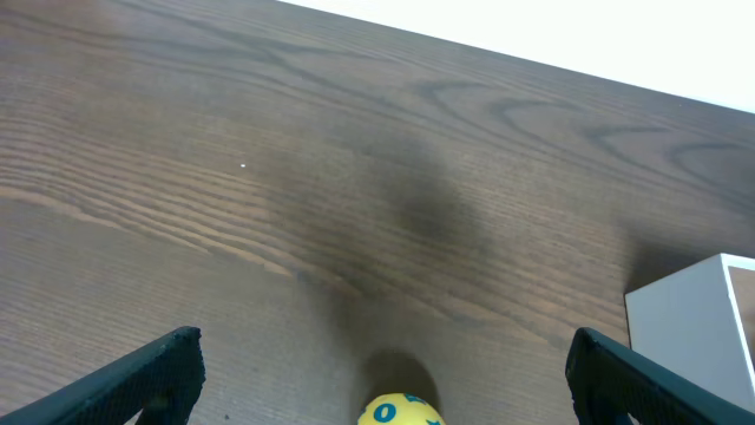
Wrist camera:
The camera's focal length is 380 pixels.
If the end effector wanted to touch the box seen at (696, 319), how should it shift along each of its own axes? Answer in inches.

8.8 in to the right, 4.5 in down and 5.5 in forward

